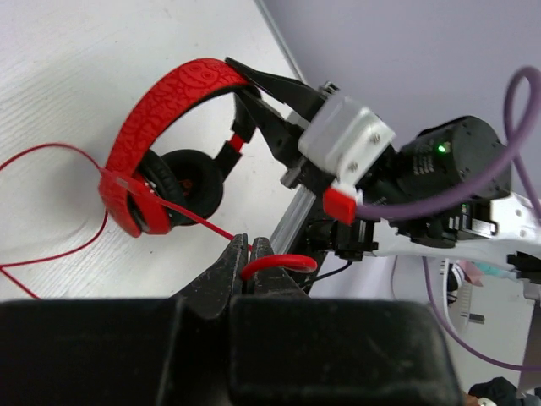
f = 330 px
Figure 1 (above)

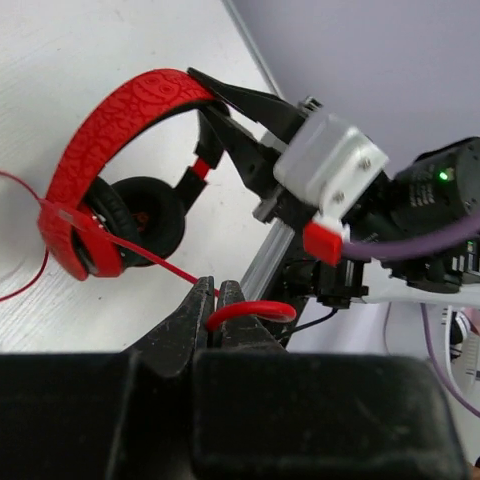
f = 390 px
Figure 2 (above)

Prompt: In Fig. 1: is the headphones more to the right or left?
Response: Left

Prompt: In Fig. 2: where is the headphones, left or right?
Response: Left

